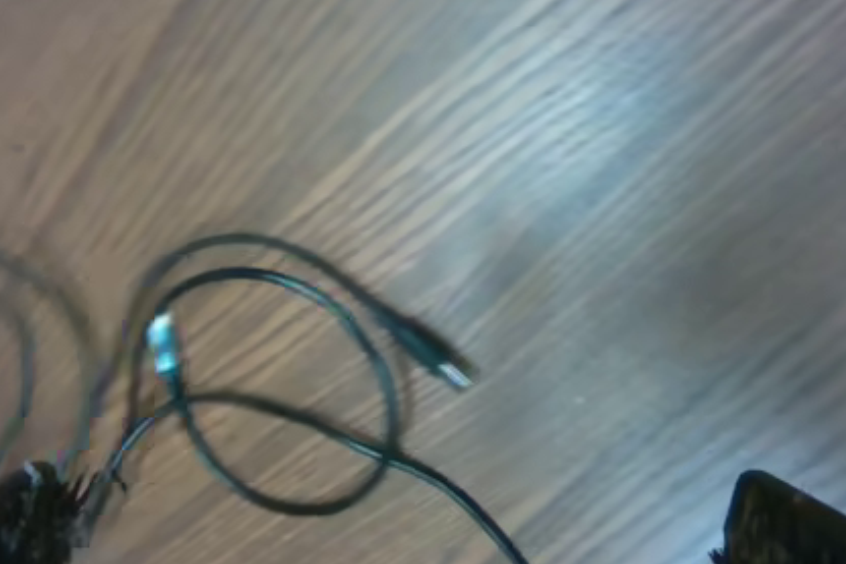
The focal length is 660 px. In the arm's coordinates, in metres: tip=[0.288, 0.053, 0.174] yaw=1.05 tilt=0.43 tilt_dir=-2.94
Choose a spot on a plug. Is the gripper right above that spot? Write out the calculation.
Plug: at (446, 365)
Where the gripper would land: (540, 297)
Offset right in the picture: about -0.039 m
Offset up in the picture: about -0.031 m
Picture right, in the arm's axes = (cos(yaw), sin(yaw)) = (cos(1.05), sin(1.05)) = (0.498, 0.867)
Picture up, in the arm's axes = (-sin(yaw), cos(yaw)) = (-0.867, 0.498)
Move = offset right * picture right + offset up * picture up = -0.039 * (0.498, 0.867) + (-0.031) * (-0.867, 0.498) = (0.007, -0.049) m
Goal = tip + move = (0.288, 0.053) + (0.007, -0.049) = (0.295, 0.004) m
Length of the move = sqrt(0.007^2 + (-0.049)^2) = 0.049 m
Lined up (within 0.02 m)? 0.049 >= 0.02, so no
